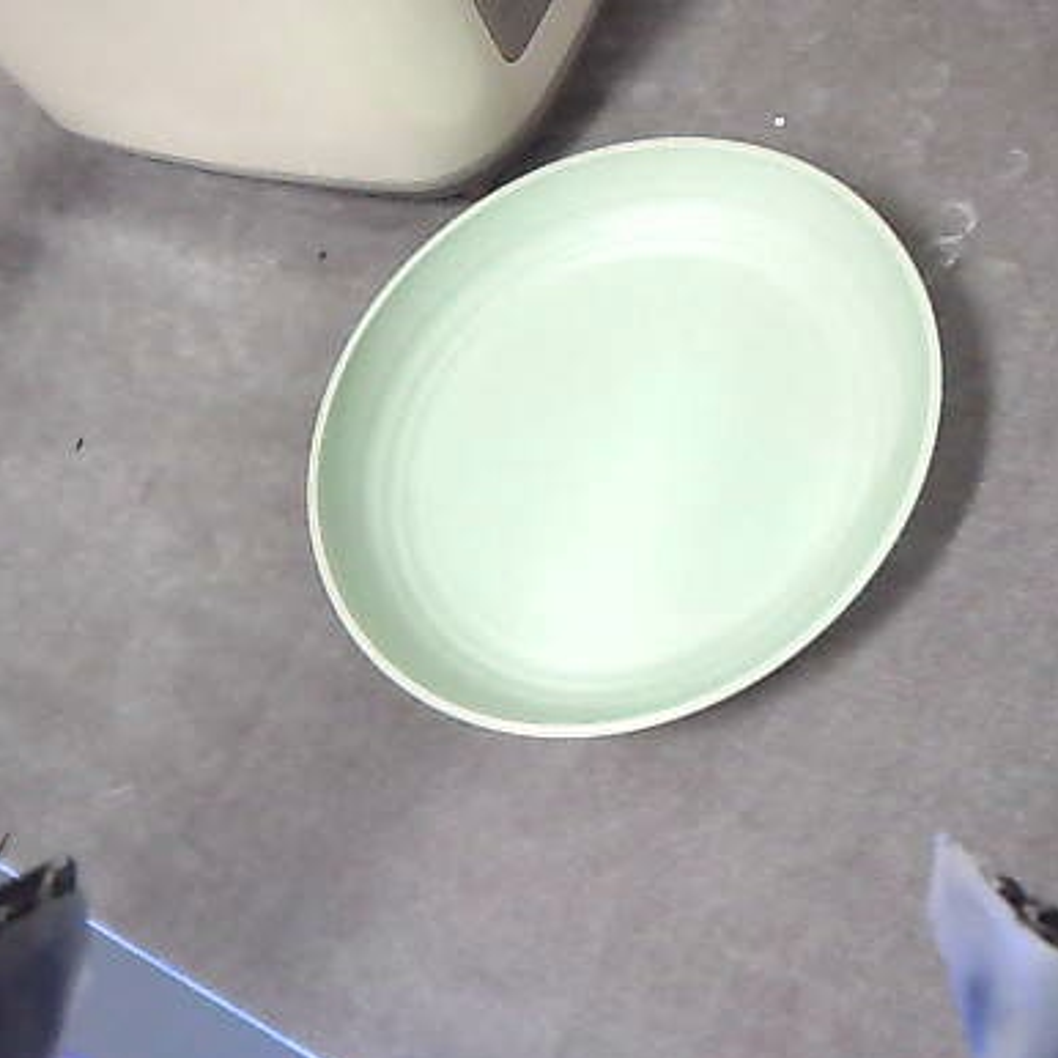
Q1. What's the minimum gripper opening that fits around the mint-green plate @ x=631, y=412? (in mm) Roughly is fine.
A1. 197 millimeters.

